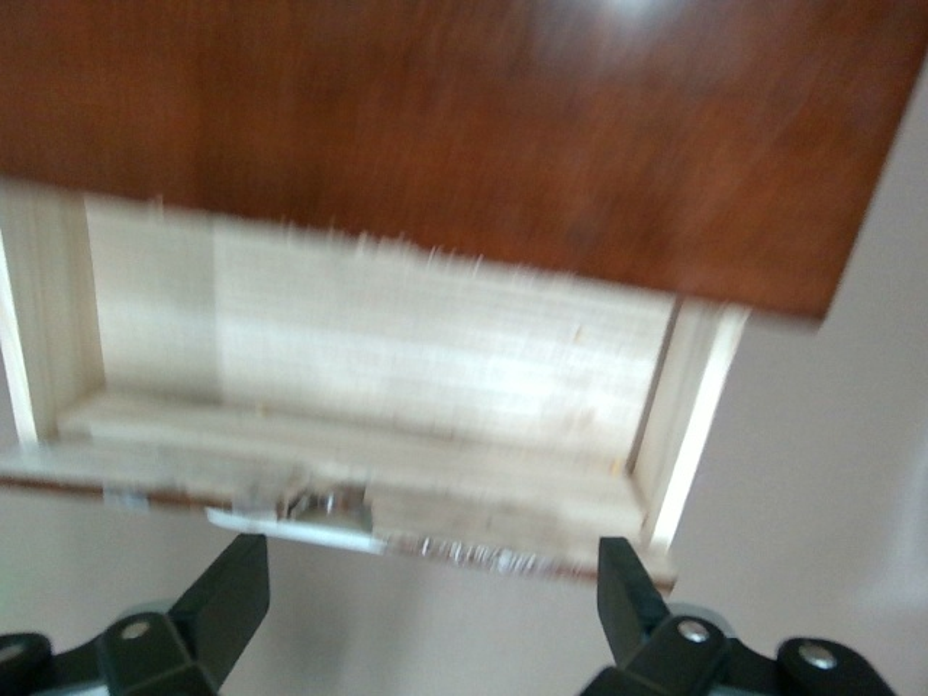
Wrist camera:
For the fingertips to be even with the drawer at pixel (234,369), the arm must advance 14.8 centimeters.
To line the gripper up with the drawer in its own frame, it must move 4.1 centimeters up.
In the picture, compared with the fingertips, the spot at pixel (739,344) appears higher.
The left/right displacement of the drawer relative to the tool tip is 11.9 centimeters left.
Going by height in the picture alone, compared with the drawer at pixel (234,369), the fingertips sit lower.
